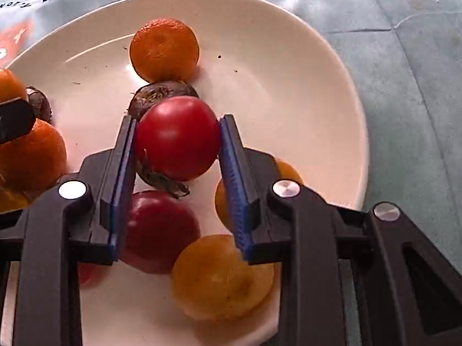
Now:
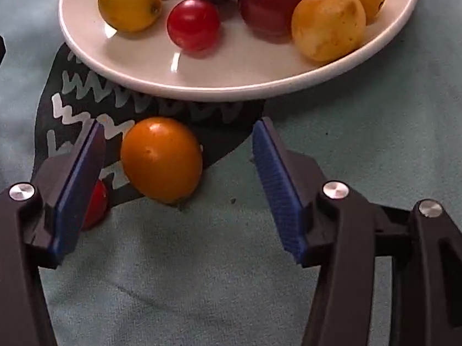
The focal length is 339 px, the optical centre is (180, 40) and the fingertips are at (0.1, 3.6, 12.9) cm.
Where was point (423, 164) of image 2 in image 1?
out of view
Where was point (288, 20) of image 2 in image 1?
[171, 269]
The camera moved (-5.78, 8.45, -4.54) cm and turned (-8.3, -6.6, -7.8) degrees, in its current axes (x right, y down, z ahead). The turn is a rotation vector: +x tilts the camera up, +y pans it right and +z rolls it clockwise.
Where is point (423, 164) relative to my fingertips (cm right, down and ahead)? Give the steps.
Match in image 1: out of view, so can't triangulate
Depth by eye ~ 11.3 cm
Right of the camera ~ 10.6 cm
Down from the camera ~ 5.4 cm
Offset = (right, down, depth) - fingertips = (10.6, 5.4, 11.3) - (0.1, 3.6, 12.9) = (10.5, 1.8, -1.6) cm
Would closing now pinch that exact spot? no
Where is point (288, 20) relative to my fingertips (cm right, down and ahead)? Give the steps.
Match in image 1: (171, 269)
Lens distortion: too large to triangulate
Depth by eye ~ 17.3 cm
Right of the camera ~ 5.7 cm
Down from the camera ~ -1.1 cm
Offset = (right, down, depth) - fingertips = (5.7, -1.1, 17.3) - (0.1, 3.6, 12.9) = (5.6, -4.7, 4.4) cm
Would closing now pinch that exact spot? no
